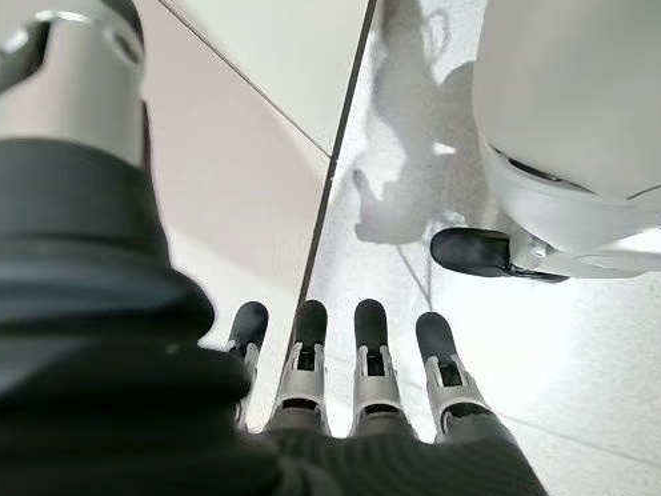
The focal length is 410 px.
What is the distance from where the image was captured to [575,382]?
0.61 metres

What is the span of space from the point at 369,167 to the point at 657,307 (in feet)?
1.46

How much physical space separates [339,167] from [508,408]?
44.0cm

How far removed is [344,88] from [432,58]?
16.9 cm

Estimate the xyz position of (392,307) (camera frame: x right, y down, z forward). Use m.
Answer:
(0.096, 0.091, 0.655)

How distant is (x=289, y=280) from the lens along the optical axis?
0.57 metres

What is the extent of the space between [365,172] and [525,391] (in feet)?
1.31

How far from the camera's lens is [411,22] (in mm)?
674

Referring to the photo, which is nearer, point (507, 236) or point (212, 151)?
point (212, 151)

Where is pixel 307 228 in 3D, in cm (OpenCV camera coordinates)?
(-3.3, -2.8, 58.7)

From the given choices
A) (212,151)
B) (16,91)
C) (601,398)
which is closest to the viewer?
(16,91)

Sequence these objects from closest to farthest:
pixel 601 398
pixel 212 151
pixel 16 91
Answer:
pixel 16 91, pixel 212 151, pixel 601 398

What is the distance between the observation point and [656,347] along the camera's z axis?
595 mm

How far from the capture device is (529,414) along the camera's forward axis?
2.037 ft

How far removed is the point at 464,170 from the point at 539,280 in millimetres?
197

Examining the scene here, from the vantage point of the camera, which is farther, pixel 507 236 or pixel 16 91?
pixel 507 236

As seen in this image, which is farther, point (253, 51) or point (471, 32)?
point (471, 32)

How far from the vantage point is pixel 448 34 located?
2.170ft

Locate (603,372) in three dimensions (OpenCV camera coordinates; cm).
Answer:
(37.9, 17.2, 60.8)

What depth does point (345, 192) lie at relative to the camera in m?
0.68

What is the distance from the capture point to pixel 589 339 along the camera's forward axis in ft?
2.01

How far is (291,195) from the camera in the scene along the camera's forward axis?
20.25 inches

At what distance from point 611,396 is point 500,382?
142mm
